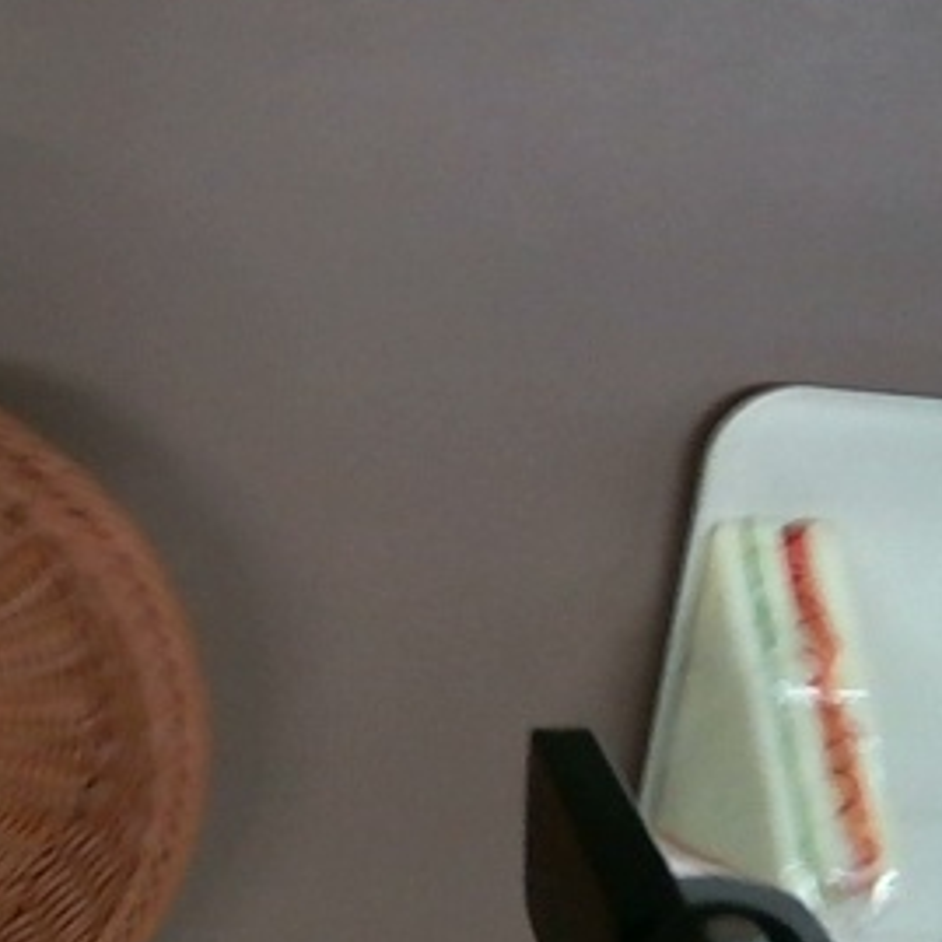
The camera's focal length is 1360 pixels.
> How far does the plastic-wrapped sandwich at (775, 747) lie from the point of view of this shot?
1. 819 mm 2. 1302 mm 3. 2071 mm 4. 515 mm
4
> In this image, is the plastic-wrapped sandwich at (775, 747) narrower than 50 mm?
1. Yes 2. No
2
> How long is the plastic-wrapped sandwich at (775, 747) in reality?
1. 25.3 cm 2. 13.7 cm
2
